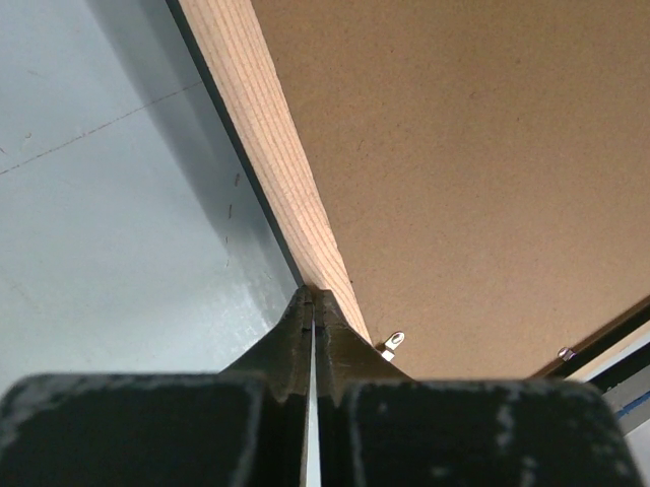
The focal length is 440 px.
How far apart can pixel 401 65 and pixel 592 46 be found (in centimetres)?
8.7

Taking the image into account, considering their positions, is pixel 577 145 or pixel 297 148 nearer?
pixel 297 148

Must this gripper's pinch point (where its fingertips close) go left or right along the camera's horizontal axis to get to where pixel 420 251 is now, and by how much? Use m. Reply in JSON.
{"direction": "right", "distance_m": 0.043}

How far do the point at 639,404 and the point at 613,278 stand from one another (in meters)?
0.254

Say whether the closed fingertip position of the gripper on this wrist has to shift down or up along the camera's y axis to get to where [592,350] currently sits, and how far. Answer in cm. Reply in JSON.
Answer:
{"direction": "down", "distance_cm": 5.3}

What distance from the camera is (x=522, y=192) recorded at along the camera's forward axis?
0.191m

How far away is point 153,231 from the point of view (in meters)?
0.132

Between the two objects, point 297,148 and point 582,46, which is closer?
point 297,148

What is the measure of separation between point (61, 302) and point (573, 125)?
0.205 metres

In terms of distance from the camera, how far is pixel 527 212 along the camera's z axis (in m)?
0.200

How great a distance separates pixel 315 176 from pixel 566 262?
0.539ft

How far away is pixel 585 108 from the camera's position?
18.3 cm

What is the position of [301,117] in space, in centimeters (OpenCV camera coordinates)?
(-0.7, -3.8, 13.0)

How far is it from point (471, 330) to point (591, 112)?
0.115 metres

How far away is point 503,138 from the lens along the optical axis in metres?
0.171

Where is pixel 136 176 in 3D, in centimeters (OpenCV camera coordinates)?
(-5.3, -1.9, 12.2)

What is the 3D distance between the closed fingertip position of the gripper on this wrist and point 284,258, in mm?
20

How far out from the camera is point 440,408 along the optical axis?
0.106 ft

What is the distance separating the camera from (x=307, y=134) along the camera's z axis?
5.25 inches

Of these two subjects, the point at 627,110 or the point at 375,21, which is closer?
the point at 375,21

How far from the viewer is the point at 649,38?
0.179 metres

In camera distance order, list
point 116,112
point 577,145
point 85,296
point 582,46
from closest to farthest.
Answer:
point 116,112 → point 85,296 → point 582,46 → point 577,145

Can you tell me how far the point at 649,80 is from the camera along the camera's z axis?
192 millimetres

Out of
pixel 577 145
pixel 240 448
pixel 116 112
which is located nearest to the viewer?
pixel 240 448

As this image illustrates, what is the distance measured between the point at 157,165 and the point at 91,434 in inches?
4.08

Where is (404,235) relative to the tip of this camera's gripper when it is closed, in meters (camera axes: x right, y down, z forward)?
(0.035, -0.022, 0.024)

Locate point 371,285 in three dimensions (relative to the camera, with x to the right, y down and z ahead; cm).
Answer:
(1.9, 1.7, 17.8)
